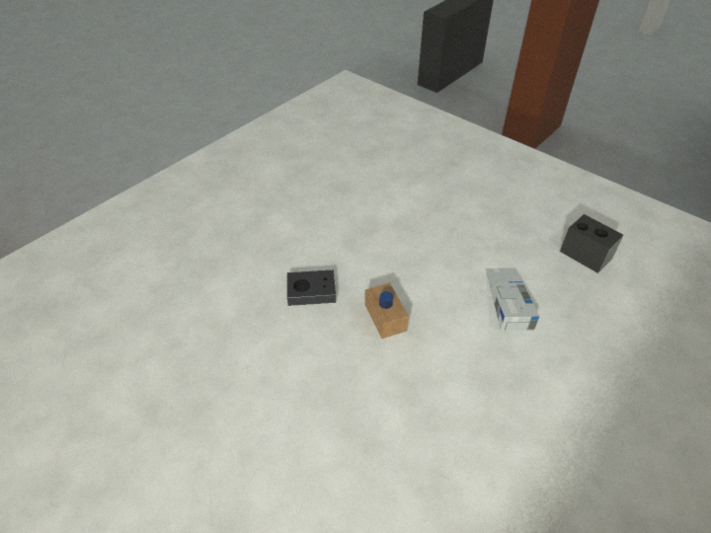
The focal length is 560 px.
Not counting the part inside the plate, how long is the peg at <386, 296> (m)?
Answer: 0.016
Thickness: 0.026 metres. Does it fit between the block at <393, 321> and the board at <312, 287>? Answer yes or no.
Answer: Yes
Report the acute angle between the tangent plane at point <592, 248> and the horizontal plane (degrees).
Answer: 90
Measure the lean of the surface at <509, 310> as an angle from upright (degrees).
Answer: 76
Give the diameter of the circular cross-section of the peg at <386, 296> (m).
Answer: 0.020
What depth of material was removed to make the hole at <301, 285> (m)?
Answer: 0.011
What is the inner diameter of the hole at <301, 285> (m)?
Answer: 0.026
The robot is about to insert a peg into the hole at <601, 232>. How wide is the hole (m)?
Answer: 0.021
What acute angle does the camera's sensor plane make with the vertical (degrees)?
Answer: 46
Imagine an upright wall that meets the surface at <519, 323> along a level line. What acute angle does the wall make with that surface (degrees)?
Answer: 0
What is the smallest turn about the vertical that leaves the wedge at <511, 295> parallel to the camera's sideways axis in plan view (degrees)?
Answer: 89
